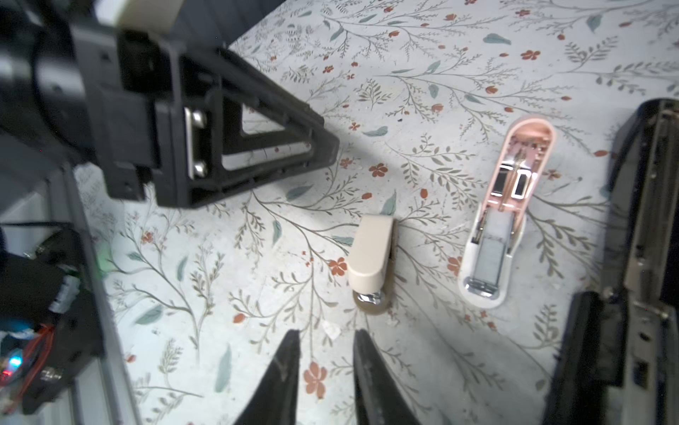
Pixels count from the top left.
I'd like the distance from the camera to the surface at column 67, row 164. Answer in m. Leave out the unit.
0.441
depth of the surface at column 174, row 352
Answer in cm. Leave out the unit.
19.8
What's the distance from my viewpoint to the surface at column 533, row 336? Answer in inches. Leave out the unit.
5.5
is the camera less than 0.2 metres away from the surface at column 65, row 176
Nope.
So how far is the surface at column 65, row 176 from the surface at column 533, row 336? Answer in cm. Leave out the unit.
65.6
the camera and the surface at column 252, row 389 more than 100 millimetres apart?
Yep.
